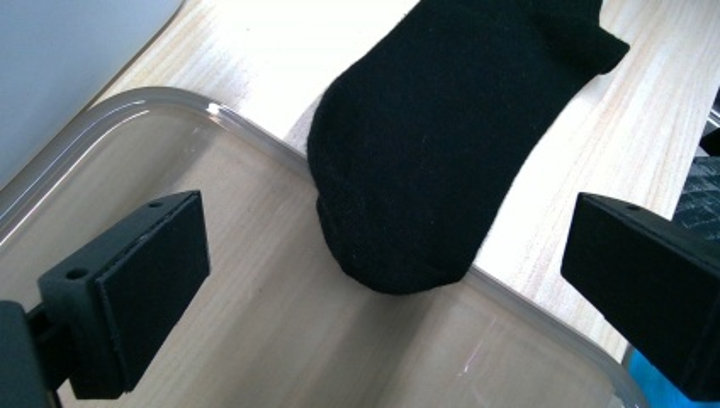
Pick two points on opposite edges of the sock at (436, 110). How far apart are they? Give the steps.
True span ~ 8.1 cm
Edges: (363, 57), (517, 169)
Apparent span = sqrt((517 - 363)**2 + (169 - 57)**2) = 190 px
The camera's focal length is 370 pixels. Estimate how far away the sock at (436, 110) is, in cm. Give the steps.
Depth = focal length * true span / apparent span = 370 * 8.1 / 190 = 15.8 cm
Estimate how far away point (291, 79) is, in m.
0.150
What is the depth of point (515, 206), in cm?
15.4
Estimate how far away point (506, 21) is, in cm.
17.5
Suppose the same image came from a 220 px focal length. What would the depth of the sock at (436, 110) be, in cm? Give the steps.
Depth = focal length * true span / apparent span = 220 * 8.1 / 190 = 9.4 cm
